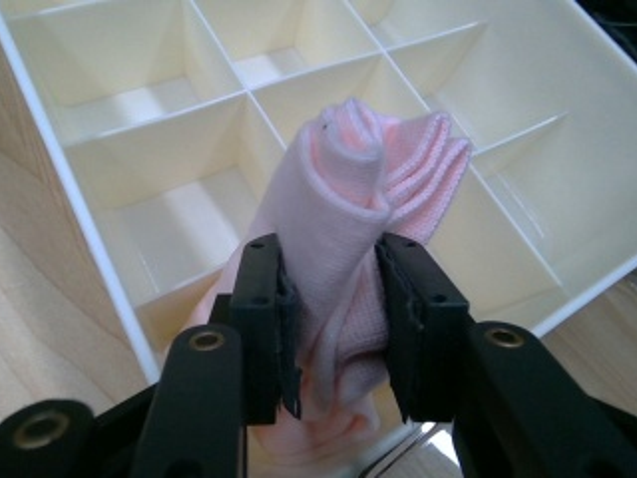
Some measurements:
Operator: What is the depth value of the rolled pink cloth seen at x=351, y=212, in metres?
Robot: around 0.08 metres
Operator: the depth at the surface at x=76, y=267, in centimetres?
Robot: around 16 centimetres
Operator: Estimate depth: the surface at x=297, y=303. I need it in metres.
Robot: around 0.09 metres
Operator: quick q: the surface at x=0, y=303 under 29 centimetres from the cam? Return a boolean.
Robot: true
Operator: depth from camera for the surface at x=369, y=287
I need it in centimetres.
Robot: around 9 centimetres
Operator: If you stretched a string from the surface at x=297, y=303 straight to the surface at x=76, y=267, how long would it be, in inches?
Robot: around 5 inches
